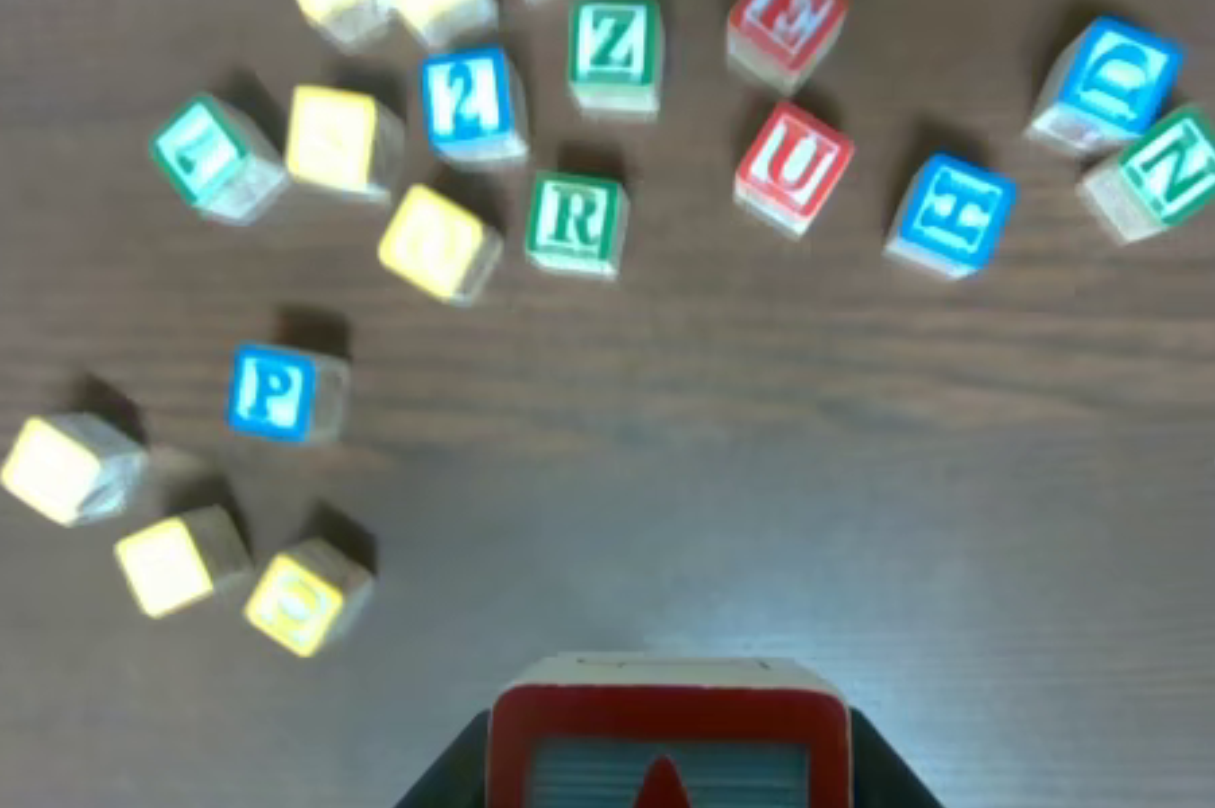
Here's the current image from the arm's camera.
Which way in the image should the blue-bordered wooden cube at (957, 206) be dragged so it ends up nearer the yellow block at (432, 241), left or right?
Left

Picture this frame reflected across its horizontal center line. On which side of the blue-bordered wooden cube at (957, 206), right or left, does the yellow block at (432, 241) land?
Left

